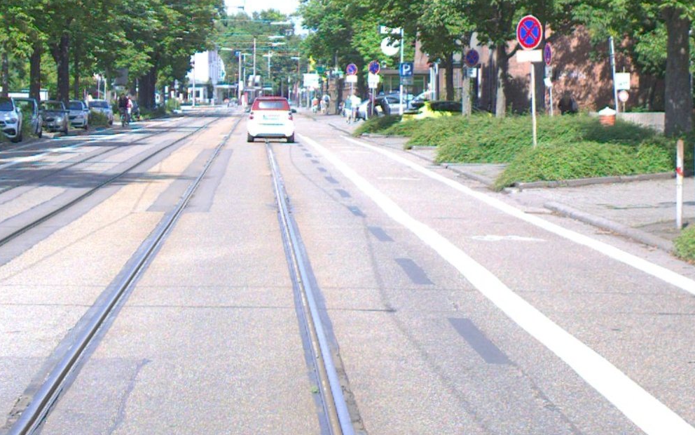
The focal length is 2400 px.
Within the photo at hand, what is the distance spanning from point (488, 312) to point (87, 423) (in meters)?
6.55

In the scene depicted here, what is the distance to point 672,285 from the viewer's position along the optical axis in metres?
20.5

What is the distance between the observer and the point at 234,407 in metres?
11.7

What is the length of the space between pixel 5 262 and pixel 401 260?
370 cm

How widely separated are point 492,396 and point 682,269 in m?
10.3

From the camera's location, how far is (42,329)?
50.8 feet

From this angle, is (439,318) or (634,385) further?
(439,318)

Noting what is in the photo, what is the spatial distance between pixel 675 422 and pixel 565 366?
224cm

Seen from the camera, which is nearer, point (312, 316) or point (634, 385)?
point (634, 385)

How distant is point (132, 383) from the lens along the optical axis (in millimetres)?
12720

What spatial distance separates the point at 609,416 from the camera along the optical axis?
11.8m

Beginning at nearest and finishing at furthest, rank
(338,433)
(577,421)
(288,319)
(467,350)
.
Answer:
(338,433), (577,421), (467,350), (288,319)

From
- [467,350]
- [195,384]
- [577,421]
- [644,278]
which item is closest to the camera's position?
[577,421]

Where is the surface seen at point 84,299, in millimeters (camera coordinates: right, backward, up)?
(-1946, -17733, -607)

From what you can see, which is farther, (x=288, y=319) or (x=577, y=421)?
(x=288, y=319)

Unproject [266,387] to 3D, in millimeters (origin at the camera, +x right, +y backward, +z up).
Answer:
(-424, -12567, -881)

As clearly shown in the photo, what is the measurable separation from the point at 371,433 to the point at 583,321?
6.13 m

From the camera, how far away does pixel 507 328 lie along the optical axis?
53.7 feet

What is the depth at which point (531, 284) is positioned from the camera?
66.0ft

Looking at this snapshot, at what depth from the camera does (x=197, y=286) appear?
1924 cm

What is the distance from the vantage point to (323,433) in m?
10.9

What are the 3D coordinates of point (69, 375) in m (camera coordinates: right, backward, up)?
(-1.50, -12.97, -0.85)

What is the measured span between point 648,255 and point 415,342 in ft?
31.3
